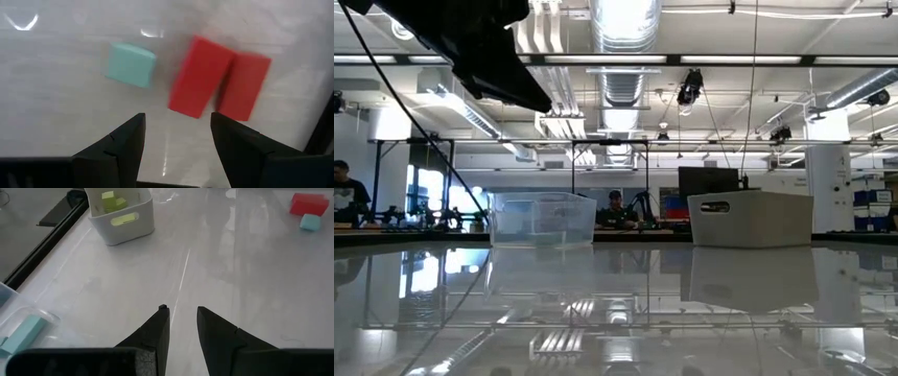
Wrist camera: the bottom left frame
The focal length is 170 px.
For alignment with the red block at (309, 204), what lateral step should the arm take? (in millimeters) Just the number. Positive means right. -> 292
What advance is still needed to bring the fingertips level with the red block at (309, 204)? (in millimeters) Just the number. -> 302
